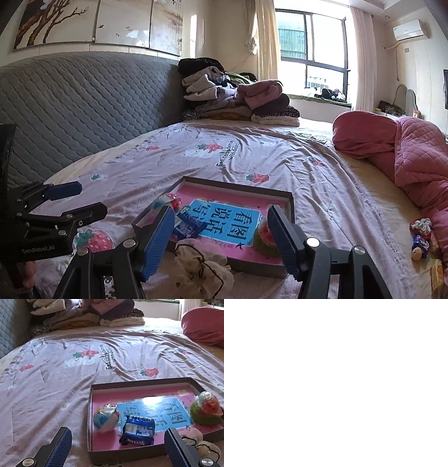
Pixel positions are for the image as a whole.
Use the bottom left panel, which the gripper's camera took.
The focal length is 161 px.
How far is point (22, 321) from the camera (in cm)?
102.1
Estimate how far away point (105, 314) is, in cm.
119.7
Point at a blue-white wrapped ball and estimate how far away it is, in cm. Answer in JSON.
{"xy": [106, 419], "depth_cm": 29.1}
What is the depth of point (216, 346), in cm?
84.1
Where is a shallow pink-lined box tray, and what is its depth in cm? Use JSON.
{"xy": [96, 456], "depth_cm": 24.7}
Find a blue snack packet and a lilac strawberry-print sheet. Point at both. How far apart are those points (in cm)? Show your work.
Blue snack packet: pixel (138, 430), depth: about 28.7 cm
Lilac strawberry-print sheet: pixel (44, 391), depth: about 44.2 cm
Offset across the image: about 26.6 cm
Depth offset = 44.2 - 28.7 = 15.5 cm
Total distance = sqrt(offset across the image^2 + depth offset^2) = sqrt(26.6^2 + 15.5^2) = 30.8 cm
